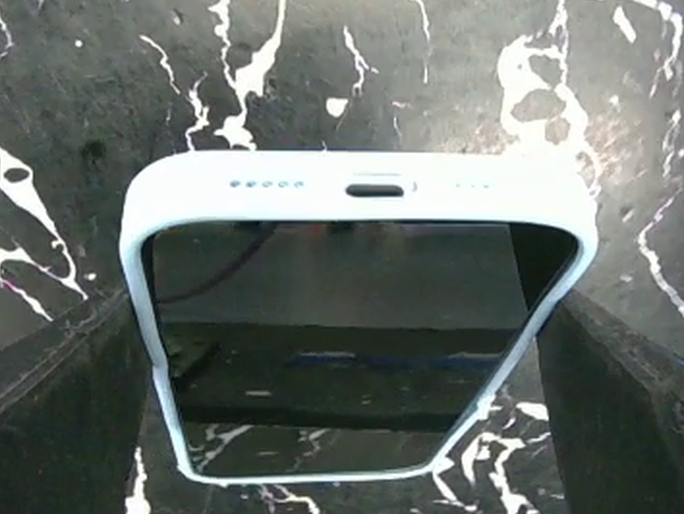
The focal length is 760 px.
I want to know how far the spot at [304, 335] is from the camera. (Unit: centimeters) 14.1 cm
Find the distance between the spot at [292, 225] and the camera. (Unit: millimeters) 116 mm
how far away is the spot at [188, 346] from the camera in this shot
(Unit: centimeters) 14.2 cm
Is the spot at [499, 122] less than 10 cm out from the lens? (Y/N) N
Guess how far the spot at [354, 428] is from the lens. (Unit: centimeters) 17.6 cm
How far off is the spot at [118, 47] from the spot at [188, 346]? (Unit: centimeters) 11.3 cm
